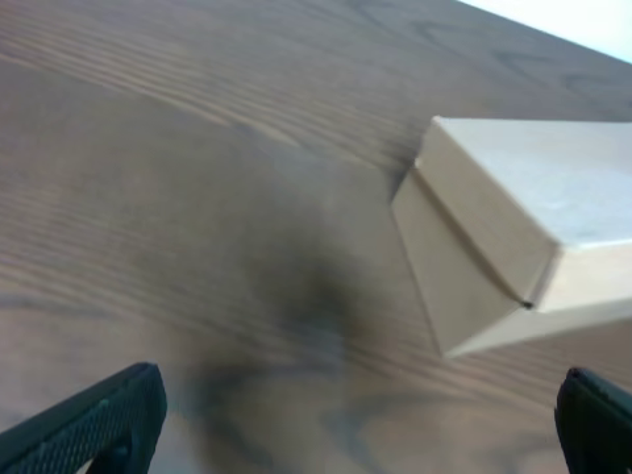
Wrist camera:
What's the camera depth reading for the surface at 319,227?
[A] 539 mm
[B] 338 mm
[C] 859 mm
Answer: B
How far away from the viewer does the surface at 395,294 sit?
[A] 71 mm
[B] 319 mm
[C] 151 mm
[D] 674 mm
Answer: B
Depth-wise, the surface at 512,149 or the surface at 183,141: which comes first?
[A] the surface at 512,149
[B] the surface at 183,141
Answer: A
